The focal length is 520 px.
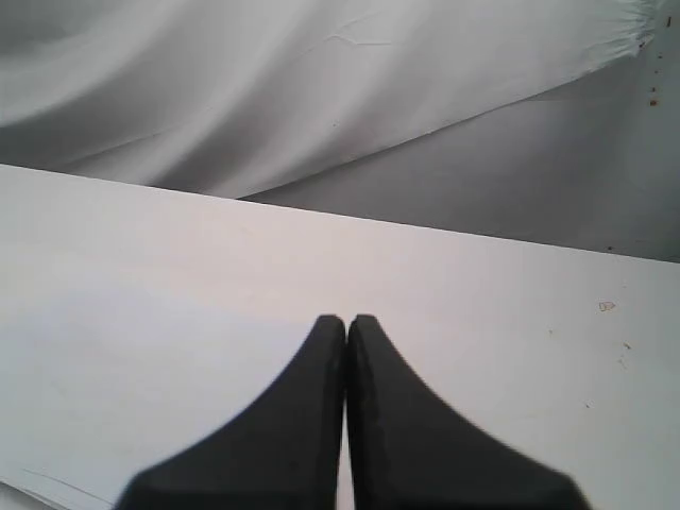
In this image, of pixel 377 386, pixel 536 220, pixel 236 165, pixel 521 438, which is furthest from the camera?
pixel 236 165

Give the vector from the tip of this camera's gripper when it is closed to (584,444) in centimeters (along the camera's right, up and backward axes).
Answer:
(17.8, -12.0, -26.7)

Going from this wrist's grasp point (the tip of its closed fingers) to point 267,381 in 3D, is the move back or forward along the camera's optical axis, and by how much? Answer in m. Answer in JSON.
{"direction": "forward", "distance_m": 0.329}

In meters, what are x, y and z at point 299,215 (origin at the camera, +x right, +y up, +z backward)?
(-0.061, 0.029, -0.799)

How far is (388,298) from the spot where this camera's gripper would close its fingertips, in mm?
459

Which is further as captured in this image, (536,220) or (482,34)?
(536,220)

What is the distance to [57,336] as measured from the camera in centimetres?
51.3

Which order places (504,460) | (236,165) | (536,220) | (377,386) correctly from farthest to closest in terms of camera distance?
(236,165), (536,220), (377,386), (504,460)

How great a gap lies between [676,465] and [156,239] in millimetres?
620

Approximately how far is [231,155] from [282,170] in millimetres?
122

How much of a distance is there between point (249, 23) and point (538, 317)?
0.760 metres

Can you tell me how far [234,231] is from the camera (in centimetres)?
74.6

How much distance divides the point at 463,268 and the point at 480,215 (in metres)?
0.402

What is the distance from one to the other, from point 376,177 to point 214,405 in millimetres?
691

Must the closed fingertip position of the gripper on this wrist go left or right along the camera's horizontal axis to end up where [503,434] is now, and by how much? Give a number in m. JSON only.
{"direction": "right", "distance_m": 0.122}

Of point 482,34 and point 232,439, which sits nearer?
point 232,439

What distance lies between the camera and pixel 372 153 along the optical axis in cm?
102.0

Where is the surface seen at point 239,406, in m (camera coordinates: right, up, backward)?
(-0.080, -0.138, -0.423)

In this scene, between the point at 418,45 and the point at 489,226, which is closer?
the point at 418,45

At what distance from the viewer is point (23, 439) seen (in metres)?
0.394

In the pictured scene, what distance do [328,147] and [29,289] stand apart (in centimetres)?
60.1

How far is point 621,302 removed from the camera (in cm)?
56.3

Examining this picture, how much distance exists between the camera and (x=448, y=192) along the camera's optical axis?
1.010m

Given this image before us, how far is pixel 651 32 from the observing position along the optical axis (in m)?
0.826

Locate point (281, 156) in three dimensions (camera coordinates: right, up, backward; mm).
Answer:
(-121, 162, -1094)

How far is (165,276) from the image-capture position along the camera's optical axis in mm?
621

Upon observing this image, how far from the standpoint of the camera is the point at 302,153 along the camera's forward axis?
106.4 centimetres
